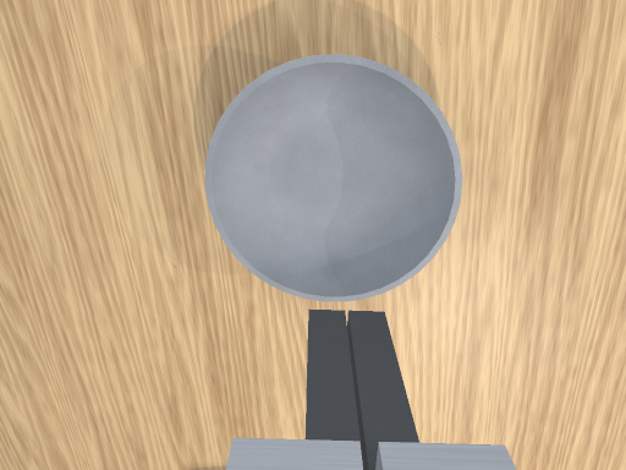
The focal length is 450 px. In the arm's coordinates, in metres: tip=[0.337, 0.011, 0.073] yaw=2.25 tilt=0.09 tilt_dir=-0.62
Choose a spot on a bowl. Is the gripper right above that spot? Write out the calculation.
Bowl: pixel (333, 178)
Going straight down, the gripper lands at: (351, 189)
Gap right in the picture ≈ -0.009 m
Gap up in the picture ≈ 0.005 m
Picture right, in the arm's axes = (cos(yaw), sin(yaw)) = (cos(2.25), sin(2.25)) = (-0.628, 0.778)
Picture up, in the arm's axes = (-sin(yaw), cos(yaw)) = (-0.778, -0.628)
Move = gap right × picture right + gap up × picture up = -0.009 × (-0.628, 0.778) + 0.005 × (-0.778, -0.628) = (0.002, -0.010) m
New position = tip + move = (0.337, 0.011) + (0.002, -0.010) = (0.339, 0.001) m
Length of the move = √(0.002² + (-0.010)²) = 0.010 m
Lined up (within 0.02 m)? 0.010 < 0.02, so yes
